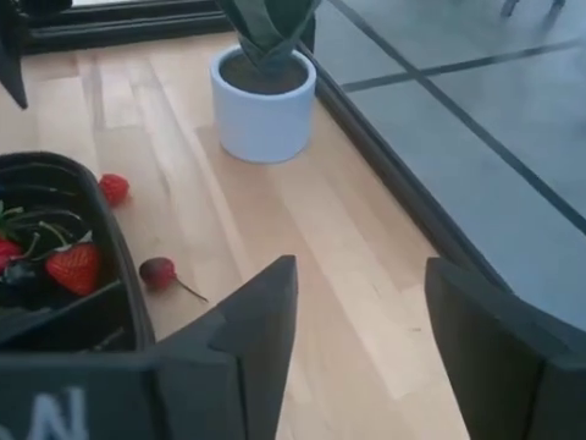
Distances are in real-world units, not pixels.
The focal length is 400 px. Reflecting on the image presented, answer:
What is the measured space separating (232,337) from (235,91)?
305 mm

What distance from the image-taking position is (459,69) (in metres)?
2.191

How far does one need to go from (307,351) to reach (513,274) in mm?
1315

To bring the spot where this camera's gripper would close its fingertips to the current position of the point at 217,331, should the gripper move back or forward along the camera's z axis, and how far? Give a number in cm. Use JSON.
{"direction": "back", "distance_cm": 4.1}

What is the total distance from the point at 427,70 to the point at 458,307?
7.770 feet

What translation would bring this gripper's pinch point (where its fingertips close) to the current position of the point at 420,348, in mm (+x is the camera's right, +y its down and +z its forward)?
(75, 76, 174)

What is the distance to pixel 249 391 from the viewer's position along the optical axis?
0.069 metres

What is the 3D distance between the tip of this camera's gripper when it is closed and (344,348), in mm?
188

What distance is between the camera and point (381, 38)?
2.366 metres

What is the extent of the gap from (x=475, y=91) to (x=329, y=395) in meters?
2.185

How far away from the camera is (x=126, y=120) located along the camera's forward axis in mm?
422

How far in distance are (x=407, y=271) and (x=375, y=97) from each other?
1.810 m

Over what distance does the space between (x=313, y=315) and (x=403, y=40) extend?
2454 mm

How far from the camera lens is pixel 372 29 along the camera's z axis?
7.959ft

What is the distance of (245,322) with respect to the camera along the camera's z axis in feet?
0.232

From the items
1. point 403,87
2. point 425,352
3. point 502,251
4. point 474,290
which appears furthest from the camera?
point 403,87

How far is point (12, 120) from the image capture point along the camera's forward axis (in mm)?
412

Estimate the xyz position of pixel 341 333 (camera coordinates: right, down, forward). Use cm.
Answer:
(3.6, 8.2, 28.7)

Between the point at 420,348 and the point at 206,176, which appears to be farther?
the point at 206,176

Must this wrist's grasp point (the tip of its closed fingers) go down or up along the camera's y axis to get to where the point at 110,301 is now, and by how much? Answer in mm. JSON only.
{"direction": "down", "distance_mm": 33}

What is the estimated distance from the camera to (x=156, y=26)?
0.519 meters

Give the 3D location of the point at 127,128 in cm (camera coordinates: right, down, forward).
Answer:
(-16.7, -9.3, 41.4)

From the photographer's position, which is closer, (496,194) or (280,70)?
(280,70)

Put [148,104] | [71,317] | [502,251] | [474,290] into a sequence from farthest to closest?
[502,251], [148,104], [71,317], [474,290]

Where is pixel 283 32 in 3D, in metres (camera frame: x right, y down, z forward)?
(-0.006, -0.145, 0.305)

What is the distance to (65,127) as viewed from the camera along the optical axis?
409 millimetres

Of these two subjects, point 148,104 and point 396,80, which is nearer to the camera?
point 148,104
